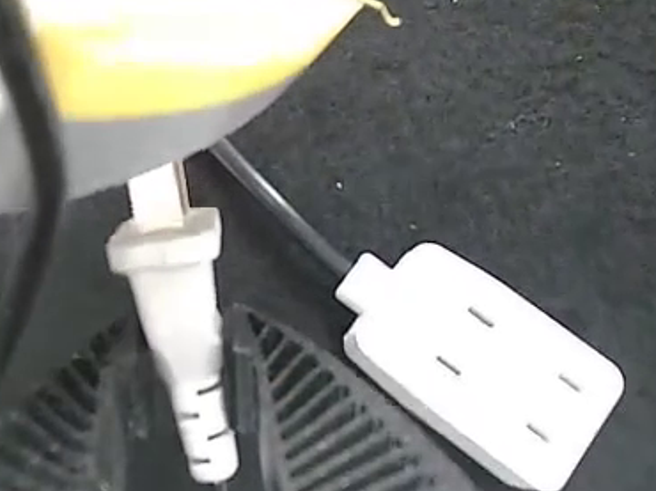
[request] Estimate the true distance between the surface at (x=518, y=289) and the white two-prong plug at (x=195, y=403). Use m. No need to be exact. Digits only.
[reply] 0.09
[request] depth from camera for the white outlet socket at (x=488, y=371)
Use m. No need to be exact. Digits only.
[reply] 0.17
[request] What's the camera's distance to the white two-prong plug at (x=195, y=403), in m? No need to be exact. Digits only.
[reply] 0.13
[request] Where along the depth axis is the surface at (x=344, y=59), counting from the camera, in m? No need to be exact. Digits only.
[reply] 0.20
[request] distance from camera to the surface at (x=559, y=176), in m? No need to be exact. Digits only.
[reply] 0.20
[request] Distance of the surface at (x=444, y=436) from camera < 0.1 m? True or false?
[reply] False
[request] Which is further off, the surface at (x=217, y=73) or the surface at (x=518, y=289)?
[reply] surface at (x=518, y=289)
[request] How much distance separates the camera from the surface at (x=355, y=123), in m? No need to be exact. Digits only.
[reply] 0.19
